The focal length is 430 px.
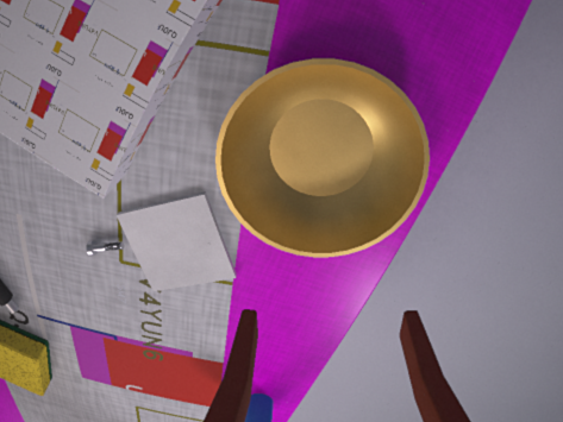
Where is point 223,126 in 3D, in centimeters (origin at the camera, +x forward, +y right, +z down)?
(22.8, -3.2, -4.6)

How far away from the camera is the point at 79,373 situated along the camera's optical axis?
393 mm

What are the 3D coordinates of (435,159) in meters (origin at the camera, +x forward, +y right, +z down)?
(0.265, 0.100, -0.034)

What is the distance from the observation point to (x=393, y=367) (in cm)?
120.7

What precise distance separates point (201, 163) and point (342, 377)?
3.702 feet

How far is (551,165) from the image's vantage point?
34.27 inches

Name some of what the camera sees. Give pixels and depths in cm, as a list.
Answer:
- tile [177, 243]: 30.0 cm
- bolt [105, 246]: 30.2 cm
- bowl [321, 157]: 26.5 cm
- box [56, 37]: 20.0 cm

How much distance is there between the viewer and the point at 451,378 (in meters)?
1.23

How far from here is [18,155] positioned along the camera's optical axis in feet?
0.91

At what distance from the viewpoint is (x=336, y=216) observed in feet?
0.90

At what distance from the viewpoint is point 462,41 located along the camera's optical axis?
22.7 cm

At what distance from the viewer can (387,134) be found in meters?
0.25
